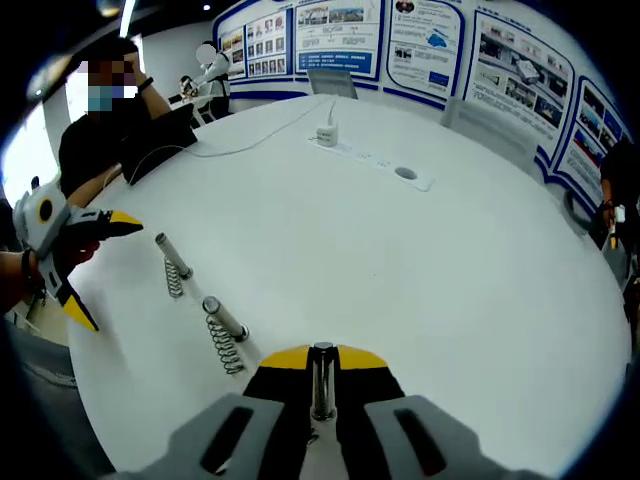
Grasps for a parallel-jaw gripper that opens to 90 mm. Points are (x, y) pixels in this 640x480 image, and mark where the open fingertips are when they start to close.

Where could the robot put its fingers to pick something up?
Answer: [[163, 279], [185, 240]]

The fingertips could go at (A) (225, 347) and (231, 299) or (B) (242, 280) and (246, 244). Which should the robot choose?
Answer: A

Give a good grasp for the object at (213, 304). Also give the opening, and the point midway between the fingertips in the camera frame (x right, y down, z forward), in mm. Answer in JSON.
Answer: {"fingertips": [[220, 342], [228, 302]], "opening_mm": 32, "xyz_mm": [-71, 54, 133]}

